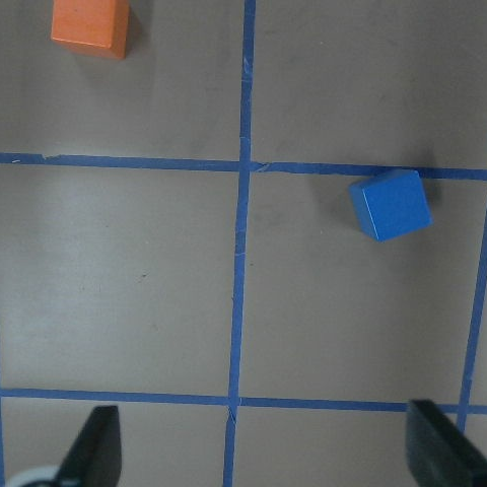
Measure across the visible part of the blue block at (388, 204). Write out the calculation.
Real span: about 5.9 cm
Opposite edges: (357, 215), (424, 193)
Apparent span = sqrt((424 - 357)^2 + (215 - 193)^2) = 71 px
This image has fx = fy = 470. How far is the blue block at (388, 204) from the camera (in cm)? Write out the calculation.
Distance from the camera = focal length * real span / apparent span = 470 * 5.9 / 71 = 39.1 cm
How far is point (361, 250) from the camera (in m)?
0.46
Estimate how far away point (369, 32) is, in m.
0.42
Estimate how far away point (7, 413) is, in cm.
48.8
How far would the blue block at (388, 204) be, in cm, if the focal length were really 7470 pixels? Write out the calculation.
Distance from the camera = focal length * real span / apparent span = 7470 * 5.9 / 71 = 620.7 cm
